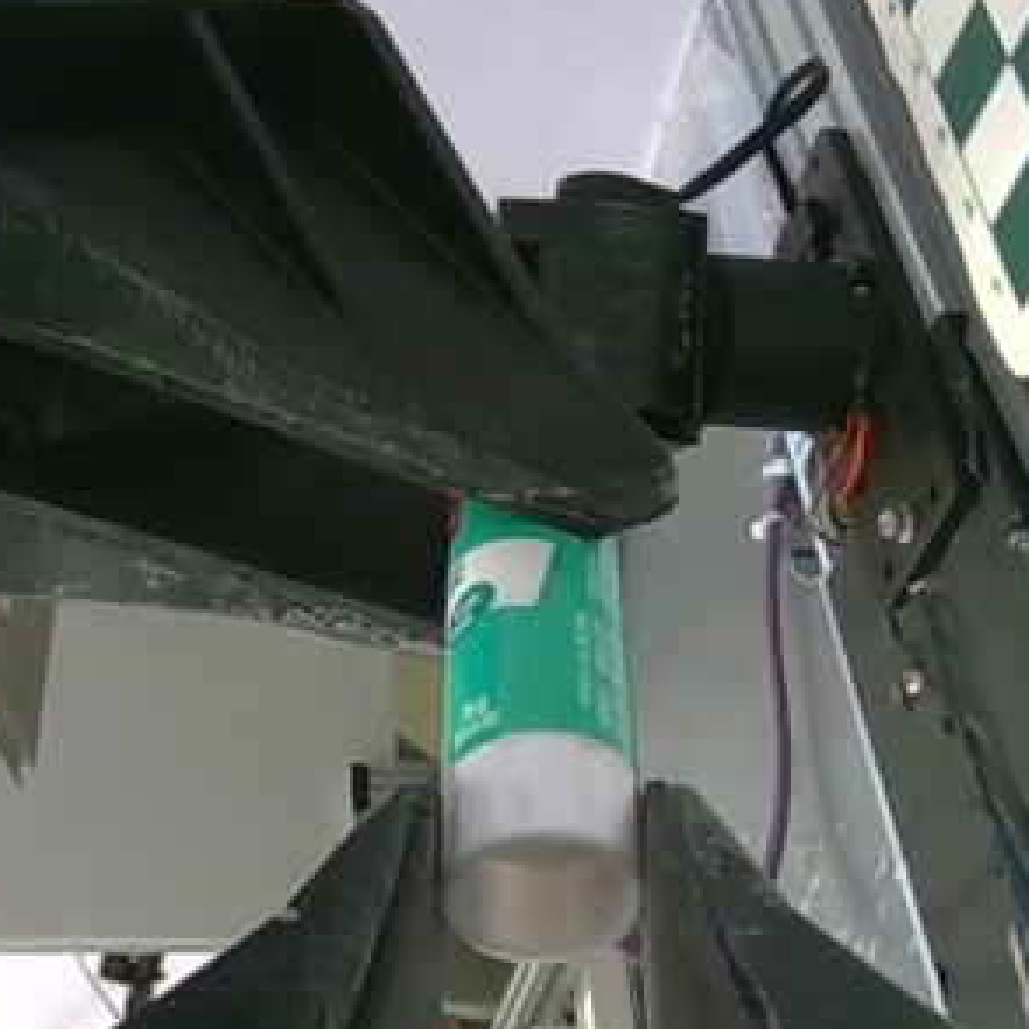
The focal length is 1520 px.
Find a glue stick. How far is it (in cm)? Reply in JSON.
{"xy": [544, 789], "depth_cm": 13.6}
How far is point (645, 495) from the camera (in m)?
0.17
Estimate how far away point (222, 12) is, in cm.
17.9
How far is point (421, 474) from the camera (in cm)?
16.3
